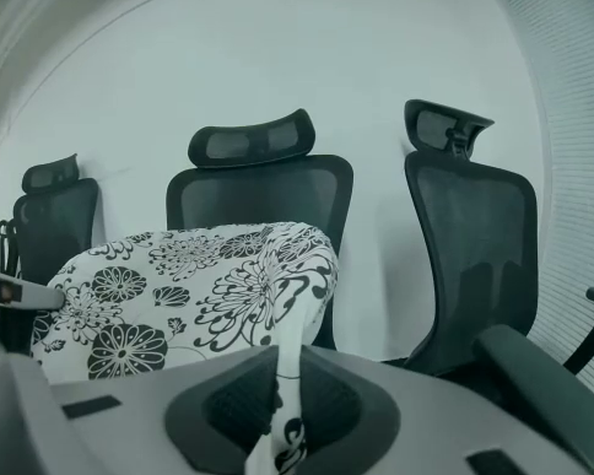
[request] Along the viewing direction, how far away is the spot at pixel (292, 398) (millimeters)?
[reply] 79 mm.
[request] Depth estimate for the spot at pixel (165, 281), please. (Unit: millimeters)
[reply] Approximately 204 mm.
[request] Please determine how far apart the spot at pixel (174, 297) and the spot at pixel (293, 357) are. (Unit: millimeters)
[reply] Close to 165 mm.
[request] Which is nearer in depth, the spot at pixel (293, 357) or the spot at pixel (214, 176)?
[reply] The spot at pixel (293, 357) is in front.
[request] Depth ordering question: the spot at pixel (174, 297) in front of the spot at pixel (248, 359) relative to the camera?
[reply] No
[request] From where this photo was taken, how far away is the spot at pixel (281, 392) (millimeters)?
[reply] Looks like 80 mm.
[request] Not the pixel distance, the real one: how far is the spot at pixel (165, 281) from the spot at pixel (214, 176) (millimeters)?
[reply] Around 209 mm, point to point.
